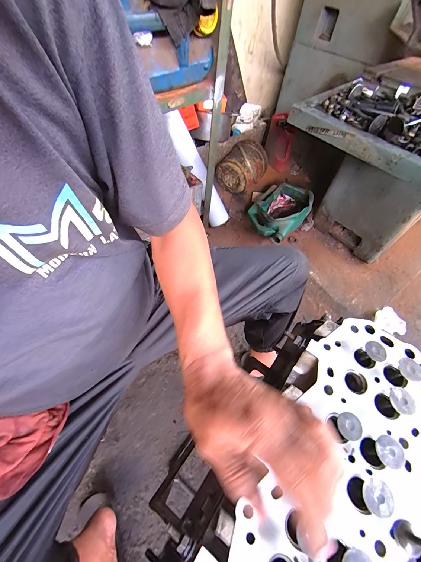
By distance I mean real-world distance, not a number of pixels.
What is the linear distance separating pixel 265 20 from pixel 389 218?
1062 millimetres

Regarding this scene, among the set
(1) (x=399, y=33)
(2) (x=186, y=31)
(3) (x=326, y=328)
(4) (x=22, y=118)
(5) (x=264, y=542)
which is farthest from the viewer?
(1) (x=399, y=33)

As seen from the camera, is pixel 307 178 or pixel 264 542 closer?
pixel 264 542

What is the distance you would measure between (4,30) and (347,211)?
1129 mm

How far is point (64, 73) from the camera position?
167 mm

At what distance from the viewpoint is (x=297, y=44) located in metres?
1.249

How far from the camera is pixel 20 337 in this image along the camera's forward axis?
0.768 ft

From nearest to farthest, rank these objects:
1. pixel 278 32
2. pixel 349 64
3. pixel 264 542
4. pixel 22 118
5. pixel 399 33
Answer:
pixel 22 118 → pixel 264 542 → pixel 399 33 → pixel 349 64 → pixel 278 32

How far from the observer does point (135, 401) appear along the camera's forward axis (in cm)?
77.8

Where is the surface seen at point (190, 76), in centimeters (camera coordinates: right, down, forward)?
(-5.1, -53.7, 65.9)

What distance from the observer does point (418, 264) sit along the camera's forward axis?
1123mm

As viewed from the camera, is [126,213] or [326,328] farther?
[326,328]

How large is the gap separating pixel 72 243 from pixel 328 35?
1499 millimetres

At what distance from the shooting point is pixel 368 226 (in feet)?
3.257

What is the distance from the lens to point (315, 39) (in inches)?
45.40

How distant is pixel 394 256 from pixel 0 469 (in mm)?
1412

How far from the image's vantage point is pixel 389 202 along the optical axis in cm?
90.0

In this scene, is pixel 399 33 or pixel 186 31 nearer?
pixel 186 31

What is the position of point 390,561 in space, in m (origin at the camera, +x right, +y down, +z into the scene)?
(0.168, 0.262, 0.235)

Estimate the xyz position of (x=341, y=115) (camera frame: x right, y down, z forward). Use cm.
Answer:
(30.8, -38.8, 58.8)

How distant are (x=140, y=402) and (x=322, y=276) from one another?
0.842 m

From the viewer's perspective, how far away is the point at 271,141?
4.631ft

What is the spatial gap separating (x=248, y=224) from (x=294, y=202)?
0.244m
